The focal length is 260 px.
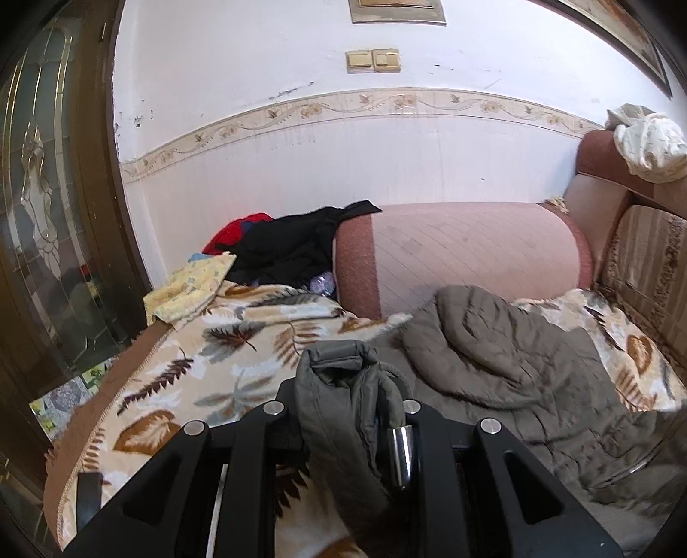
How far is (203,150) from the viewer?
769 millimetres

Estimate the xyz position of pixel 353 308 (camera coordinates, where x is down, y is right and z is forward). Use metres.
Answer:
(0.051, 0.028, 0.661)

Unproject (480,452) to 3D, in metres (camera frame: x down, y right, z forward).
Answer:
(0.047, 0.039, 0.057)

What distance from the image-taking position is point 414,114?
682mm

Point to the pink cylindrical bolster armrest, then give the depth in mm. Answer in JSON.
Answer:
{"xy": [464, 253], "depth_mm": 590}

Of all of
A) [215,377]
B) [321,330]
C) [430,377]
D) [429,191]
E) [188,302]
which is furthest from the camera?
[429,191]

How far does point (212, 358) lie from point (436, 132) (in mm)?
896

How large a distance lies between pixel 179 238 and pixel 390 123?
911mm

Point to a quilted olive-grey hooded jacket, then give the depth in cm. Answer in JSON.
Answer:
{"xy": [507, 368], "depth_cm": 31.0}

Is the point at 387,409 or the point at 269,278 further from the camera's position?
the point at 269,278

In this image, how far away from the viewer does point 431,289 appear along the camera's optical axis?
0.597m

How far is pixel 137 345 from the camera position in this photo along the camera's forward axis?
1.779 ft

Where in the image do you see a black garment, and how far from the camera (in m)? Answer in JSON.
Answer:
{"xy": [292, 244], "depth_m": 0.737}

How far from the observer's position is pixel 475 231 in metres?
0.609

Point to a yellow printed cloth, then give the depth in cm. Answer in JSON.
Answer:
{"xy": [188, 287], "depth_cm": 69.3}

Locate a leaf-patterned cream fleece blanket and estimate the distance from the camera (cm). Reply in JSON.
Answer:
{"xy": [223, 360], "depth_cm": 50.8}

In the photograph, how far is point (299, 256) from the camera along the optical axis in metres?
0.726

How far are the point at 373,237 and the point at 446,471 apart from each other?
2.032ft

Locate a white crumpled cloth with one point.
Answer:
(648,145)

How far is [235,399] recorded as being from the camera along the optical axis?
1.367ft

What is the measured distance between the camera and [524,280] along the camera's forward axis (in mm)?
573

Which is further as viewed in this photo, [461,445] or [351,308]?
[351,308]

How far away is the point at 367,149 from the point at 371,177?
0.315 feet
